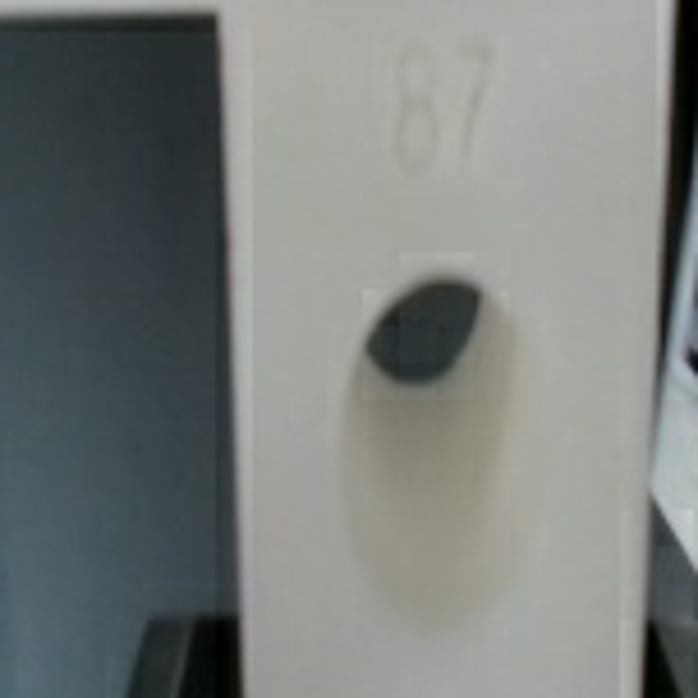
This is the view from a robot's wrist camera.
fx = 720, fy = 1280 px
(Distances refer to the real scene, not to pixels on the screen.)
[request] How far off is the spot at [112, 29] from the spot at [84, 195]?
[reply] ~2.1 centimetres
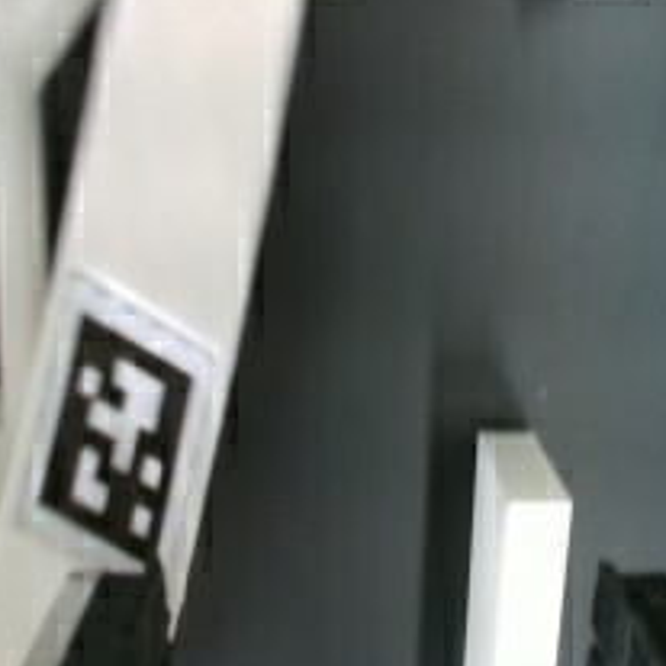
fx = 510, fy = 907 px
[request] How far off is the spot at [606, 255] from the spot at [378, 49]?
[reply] ~9.1 centimetres
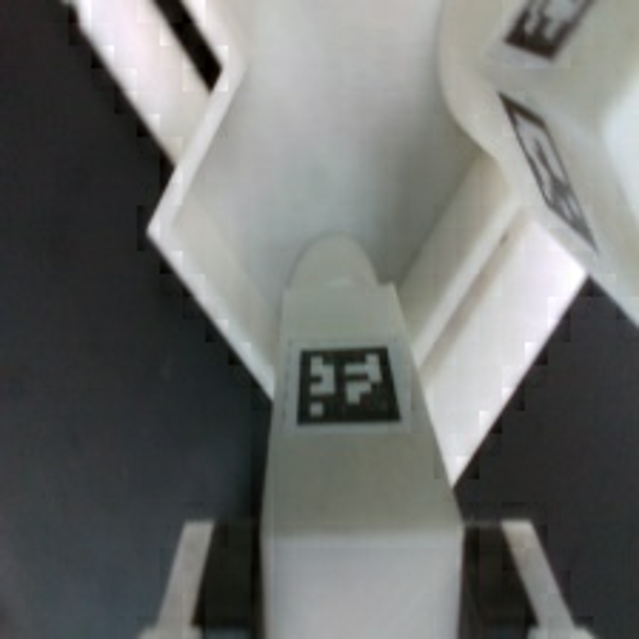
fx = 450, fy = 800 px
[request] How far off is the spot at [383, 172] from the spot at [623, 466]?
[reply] ~12.2 centimetres
